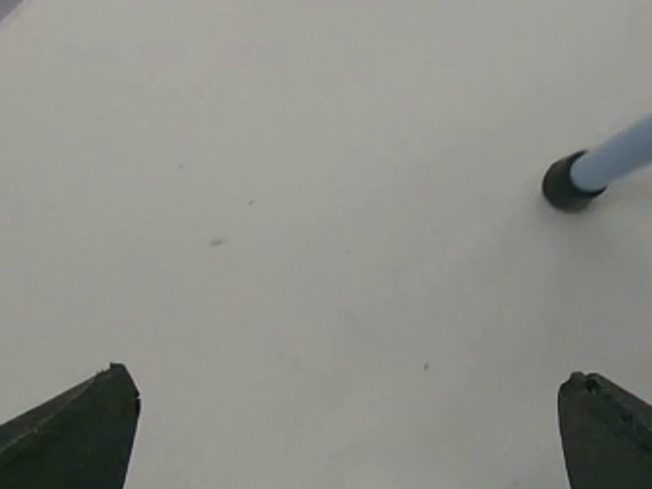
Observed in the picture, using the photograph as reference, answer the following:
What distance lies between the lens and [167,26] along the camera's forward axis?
397mm

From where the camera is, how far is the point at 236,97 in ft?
1.203

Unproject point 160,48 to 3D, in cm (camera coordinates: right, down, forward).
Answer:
(-8.1, -9.7, 39.4)

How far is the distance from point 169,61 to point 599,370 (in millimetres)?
252

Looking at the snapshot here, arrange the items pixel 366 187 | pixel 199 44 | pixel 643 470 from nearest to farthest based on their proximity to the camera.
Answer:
pixel 643 470, pixel 366 187, pixel 199 44

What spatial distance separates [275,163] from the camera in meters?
0.348

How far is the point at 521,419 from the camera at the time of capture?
27.3 cm

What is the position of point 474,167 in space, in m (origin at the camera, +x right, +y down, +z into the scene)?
(0.060, -0.031, 0.309)

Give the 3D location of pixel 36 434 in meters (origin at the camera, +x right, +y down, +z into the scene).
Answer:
(-0.041, 0.027, 0.110)

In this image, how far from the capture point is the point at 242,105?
36.4 cm

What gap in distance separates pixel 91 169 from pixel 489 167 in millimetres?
200

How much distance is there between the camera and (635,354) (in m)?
0.263

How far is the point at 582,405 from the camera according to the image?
0.131 meters

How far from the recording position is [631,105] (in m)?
0.289

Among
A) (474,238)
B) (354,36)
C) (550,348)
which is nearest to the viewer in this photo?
(550,348)

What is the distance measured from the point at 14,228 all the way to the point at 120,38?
111 millimetres

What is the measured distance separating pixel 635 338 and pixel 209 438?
176mm

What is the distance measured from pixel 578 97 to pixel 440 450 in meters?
0.147

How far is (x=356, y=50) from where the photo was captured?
1.140ft

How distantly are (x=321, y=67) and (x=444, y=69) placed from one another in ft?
0.191

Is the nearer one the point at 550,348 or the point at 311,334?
the point at 550,348

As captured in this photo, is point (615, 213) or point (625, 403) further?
point (615, 213)

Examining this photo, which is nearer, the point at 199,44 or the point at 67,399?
the point at 67,399
